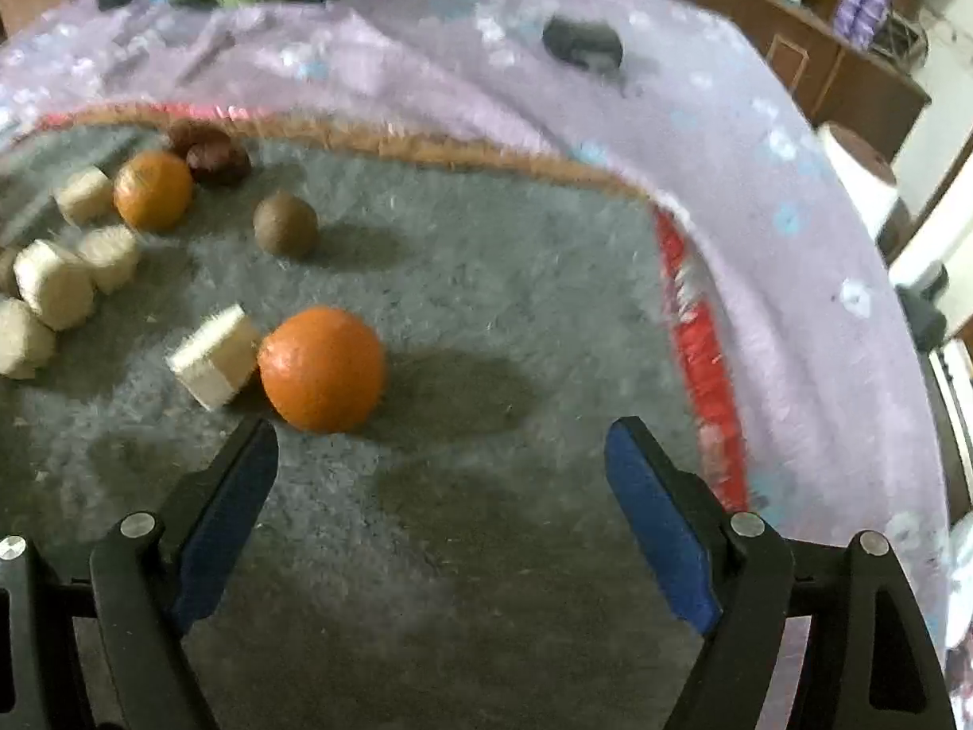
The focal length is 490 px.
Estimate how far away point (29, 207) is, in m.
0.178
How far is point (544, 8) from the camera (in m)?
0.391
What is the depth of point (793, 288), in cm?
18.8
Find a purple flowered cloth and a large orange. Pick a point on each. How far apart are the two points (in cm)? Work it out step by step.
Purple flowered cloth: at (431, 40), depth: about 31.8 cm
Large orange: at (320, 363), depth: about 11.8 cm
Offset in the image plane: about 20.1 cm
Depth offset = 31.8 - 11.8 = 20.0 cm
Distance = sqrt(offset in the image plane^2 + depth offset^2) = sqrt(20.1^2 + 20.0^2) = 28.4 cm
